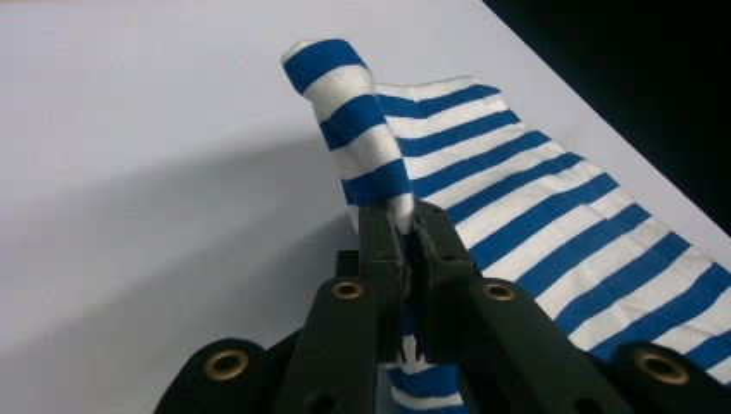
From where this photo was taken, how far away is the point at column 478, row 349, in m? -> 0.067
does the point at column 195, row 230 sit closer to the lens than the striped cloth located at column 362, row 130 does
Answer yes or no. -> No.
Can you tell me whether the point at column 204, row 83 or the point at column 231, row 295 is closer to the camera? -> point at column 231, row 295
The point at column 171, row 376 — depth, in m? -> 0.147
